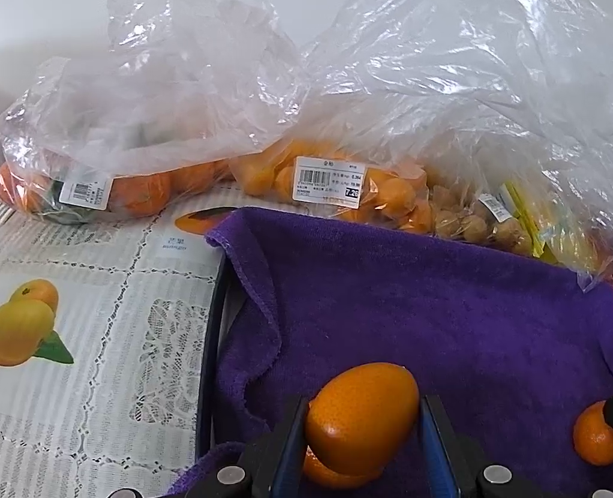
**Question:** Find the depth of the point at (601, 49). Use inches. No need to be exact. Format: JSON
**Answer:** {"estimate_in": 7}

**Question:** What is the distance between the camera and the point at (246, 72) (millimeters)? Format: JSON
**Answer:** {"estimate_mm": 173}

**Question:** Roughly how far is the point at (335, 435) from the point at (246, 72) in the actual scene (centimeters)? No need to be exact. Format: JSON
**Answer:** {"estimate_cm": 17}

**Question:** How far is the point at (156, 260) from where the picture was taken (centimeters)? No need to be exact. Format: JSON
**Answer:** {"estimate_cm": 23}

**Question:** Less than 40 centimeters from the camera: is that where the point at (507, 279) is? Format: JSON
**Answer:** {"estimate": true}

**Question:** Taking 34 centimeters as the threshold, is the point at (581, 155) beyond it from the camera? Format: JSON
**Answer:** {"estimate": false}

